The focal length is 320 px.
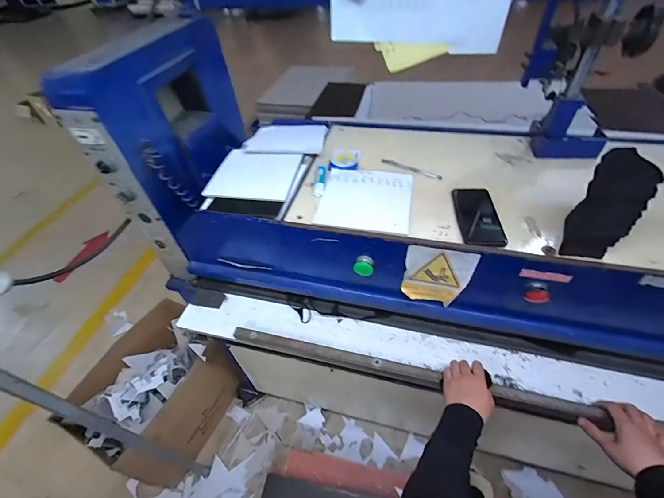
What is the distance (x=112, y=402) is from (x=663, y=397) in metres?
1.588

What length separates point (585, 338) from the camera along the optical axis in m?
0.648

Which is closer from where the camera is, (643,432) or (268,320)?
(643,432)

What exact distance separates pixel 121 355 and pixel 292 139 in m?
1.187

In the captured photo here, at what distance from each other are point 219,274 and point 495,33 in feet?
2.695

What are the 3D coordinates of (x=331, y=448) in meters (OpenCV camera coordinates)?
(-0.003, 0.916, 1.455)

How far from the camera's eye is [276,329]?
776mm

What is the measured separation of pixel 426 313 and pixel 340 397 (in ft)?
2.945

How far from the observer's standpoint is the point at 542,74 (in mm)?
687

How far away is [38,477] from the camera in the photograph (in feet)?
4.565

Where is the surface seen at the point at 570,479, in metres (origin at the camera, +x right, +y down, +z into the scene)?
(0.951, 0.917, 1.259)

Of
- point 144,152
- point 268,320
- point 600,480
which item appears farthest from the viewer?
point 600,480

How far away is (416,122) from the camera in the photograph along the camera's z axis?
165.9 centimetres

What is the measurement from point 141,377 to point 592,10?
1.702 meters

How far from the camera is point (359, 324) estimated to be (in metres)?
0.779

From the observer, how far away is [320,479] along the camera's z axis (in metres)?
1.285

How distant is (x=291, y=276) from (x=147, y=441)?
3.109 feet

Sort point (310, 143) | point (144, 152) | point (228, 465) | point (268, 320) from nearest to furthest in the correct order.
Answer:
point (144, 152), point (268, 320), point (310, 143), point (228, 465)

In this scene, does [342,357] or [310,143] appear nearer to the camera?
[342,357]

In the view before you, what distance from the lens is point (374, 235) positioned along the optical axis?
604 millimetres

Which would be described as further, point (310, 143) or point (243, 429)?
point (243, 429)

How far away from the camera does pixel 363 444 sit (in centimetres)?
144.2

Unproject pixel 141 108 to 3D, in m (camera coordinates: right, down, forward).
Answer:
(-0.385, -0.284, 0.640)
